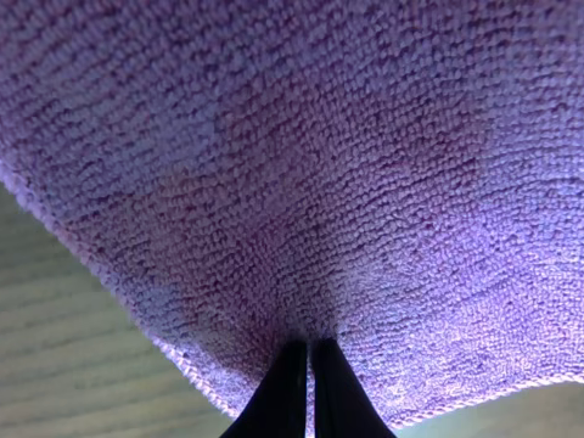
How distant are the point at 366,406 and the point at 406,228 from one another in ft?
0.107

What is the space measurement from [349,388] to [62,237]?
0.185ft

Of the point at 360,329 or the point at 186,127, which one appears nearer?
the point at 186,127

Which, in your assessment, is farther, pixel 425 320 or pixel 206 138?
pixel 425 320

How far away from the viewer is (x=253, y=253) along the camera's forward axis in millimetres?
75

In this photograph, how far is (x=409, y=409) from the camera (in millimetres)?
102

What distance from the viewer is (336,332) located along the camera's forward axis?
0.087m

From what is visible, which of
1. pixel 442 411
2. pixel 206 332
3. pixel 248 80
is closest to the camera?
pixel 248 80

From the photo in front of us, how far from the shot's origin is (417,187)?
7.1 cm

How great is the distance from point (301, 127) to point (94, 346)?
67 mm

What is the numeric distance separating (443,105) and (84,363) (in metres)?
0.094

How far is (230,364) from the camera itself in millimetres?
87

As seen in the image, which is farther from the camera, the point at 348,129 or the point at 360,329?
the point at 360,329

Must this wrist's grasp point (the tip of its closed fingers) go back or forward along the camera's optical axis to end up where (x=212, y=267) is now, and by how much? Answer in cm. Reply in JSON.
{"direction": "back", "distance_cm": 2.0}

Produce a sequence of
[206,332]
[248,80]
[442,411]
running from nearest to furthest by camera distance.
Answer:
[248,80], [206,332], [442,411]

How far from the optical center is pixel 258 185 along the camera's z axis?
0.226 feet

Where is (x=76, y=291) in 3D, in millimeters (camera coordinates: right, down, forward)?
(-43, 15, 80)

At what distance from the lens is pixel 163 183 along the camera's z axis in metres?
0.067

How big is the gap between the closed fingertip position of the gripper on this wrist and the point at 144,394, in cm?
4.2

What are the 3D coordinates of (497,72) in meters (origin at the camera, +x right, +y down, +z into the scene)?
(0.033, -0.024, 0.062)

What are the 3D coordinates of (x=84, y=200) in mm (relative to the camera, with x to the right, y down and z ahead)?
(-35, -3, 67)

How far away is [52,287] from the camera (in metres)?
0.079

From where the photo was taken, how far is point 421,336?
0.089 metres

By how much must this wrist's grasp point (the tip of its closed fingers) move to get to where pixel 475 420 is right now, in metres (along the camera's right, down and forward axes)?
(0.053, 0.028, 0.022)

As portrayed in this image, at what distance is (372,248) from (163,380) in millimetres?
61

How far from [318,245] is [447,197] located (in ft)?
0.085

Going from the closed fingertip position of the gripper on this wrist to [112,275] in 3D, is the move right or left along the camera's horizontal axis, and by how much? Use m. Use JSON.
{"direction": "left", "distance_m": 0.036}
